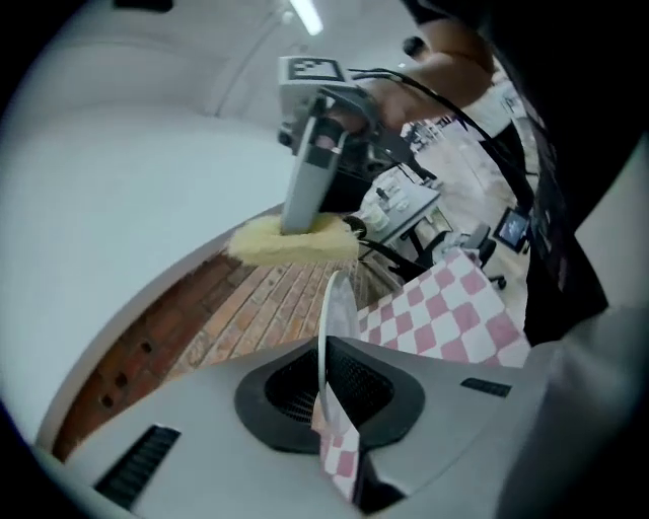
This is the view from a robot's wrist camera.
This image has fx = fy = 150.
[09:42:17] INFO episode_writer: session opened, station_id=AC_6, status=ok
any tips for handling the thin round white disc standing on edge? Grip it gently by the rim
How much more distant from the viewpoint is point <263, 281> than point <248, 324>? About 14.0 cm
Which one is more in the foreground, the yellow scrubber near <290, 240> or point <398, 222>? The yellow scrubber near <290, 240>
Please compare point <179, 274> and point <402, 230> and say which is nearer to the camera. Point <179, 274>
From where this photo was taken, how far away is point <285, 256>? About 11.1 cm
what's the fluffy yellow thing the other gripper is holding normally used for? Scrubbing or wiping things clean
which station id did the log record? The log recorded station id AC_6.
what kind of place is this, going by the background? An indoor lab or workspace
